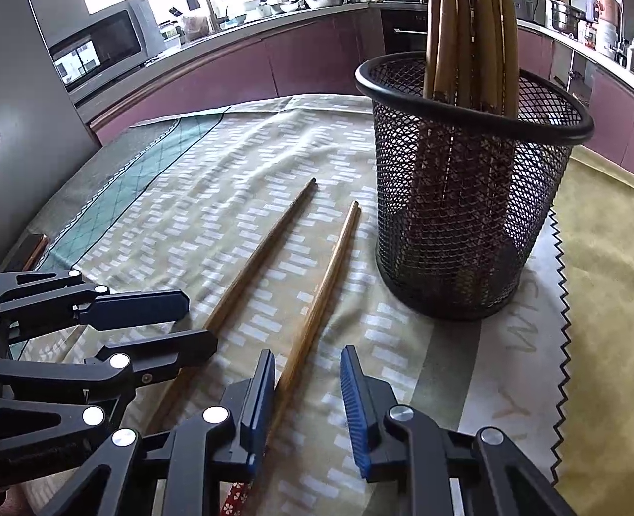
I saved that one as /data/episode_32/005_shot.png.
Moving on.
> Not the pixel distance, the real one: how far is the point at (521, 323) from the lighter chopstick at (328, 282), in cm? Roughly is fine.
10 centimetres.
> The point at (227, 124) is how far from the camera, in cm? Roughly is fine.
33 centimetres.
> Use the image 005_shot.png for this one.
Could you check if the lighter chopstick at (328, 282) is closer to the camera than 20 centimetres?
Yes.
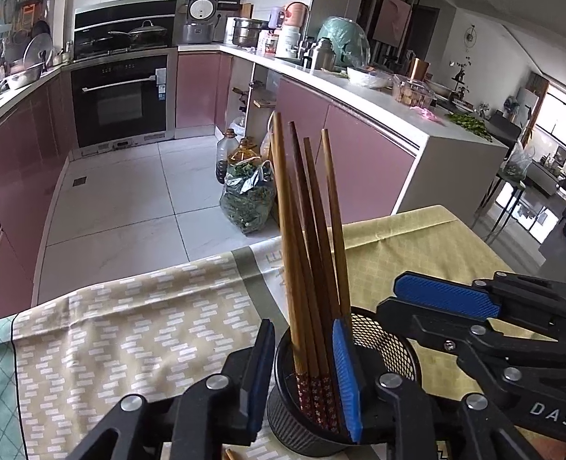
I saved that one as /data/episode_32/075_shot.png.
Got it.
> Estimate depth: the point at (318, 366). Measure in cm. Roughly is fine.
16 centimetres.
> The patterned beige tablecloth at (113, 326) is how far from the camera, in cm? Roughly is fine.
23 centimetres.
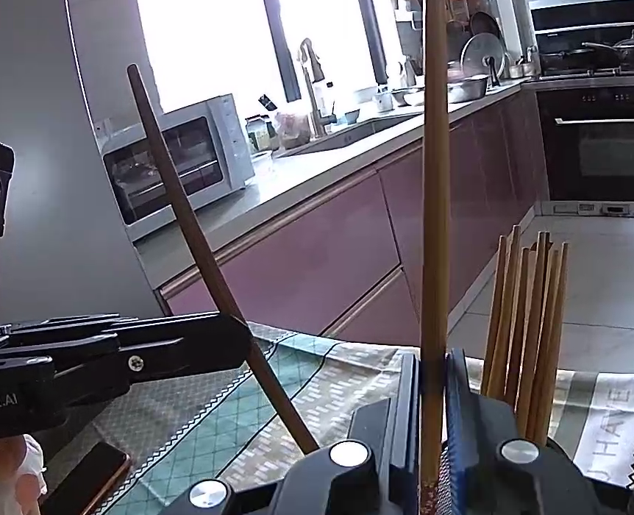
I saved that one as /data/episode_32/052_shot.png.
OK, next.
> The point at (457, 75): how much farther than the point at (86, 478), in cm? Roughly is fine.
179 centimetres.
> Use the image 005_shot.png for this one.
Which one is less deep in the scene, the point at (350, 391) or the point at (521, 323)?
The point at (350, 391).
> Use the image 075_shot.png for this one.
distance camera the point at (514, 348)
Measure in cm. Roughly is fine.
7 centimetres.
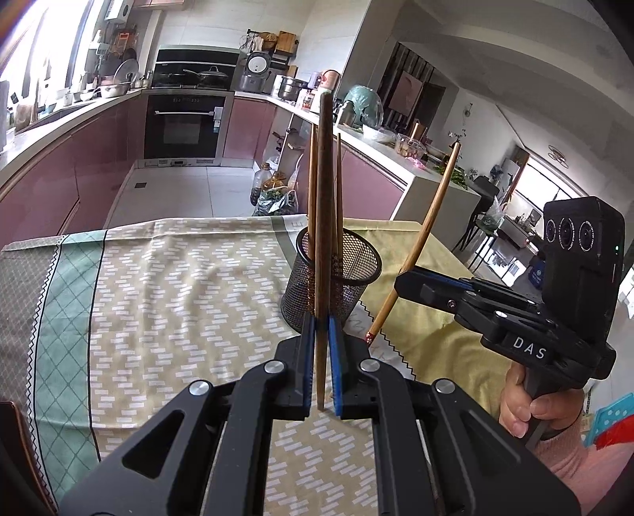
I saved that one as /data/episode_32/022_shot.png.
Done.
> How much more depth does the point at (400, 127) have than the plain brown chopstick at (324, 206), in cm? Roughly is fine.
328 centimetres.
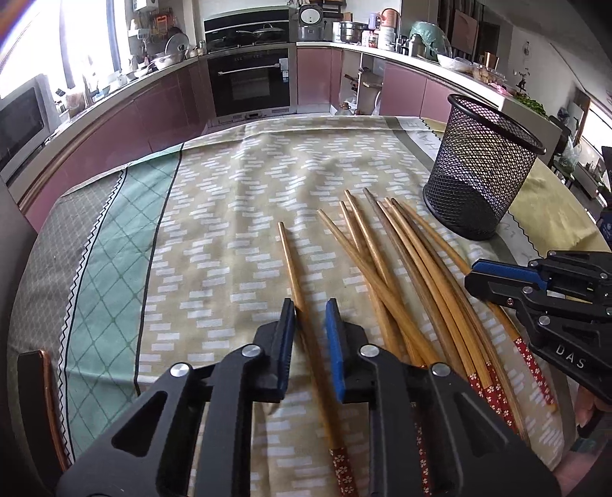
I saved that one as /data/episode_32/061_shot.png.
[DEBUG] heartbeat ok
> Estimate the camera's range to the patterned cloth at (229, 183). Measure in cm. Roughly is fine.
20 centimetres.
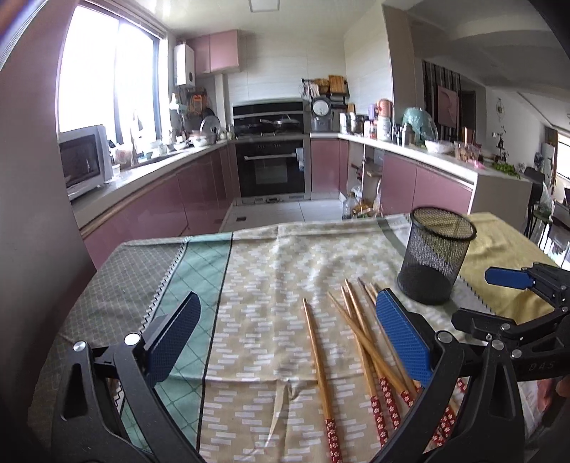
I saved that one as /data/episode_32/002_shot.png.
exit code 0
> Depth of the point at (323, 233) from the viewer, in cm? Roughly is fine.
38 centimetres.
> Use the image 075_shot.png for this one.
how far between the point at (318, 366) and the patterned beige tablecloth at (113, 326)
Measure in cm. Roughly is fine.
20 centimetres.
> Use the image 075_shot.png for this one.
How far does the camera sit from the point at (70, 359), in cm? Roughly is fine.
19 centimetres.
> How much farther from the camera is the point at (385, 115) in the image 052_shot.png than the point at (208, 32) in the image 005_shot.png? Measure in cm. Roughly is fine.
78 centimetres.
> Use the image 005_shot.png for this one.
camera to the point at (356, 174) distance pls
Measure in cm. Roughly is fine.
22 centimetres.
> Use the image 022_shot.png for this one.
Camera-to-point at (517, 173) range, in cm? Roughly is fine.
496 centimetres.
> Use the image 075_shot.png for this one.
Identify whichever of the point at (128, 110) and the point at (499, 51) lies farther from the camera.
The point at (499, 51).
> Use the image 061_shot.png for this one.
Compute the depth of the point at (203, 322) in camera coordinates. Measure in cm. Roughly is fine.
12 centimetres.
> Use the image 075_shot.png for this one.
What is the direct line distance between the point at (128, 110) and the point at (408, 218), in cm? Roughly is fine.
221 centimetres.
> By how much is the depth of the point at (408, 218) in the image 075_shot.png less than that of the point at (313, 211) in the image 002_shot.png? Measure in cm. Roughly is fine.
189 centimetres.
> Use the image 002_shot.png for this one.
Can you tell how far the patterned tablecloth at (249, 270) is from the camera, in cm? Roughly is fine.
31 centimetres.
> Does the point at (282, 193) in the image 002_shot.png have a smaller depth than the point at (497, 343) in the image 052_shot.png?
No.
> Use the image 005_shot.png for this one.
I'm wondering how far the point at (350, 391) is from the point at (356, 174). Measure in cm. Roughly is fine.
16 centimetres.
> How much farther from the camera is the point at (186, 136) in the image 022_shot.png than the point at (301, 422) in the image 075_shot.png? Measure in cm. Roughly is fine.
176 centimetres.
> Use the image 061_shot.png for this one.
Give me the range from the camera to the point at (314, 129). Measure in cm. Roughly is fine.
26 centimetres.
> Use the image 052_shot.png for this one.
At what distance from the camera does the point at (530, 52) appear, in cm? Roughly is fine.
237 centimetres.
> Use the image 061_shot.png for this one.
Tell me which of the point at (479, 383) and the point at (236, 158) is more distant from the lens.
The point at (236, 158).
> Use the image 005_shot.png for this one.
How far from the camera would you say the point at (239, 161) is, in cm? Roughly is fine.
26 centimetres.
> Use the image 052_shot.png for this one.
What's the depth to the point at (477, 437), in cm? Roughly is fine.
8 centimetres.
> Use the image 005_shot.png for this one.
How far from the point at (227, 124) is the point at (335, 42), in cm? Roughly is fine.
157 centimetres.
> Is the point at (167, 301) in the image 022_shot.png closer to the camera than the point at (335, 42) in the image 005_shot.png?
Yes.
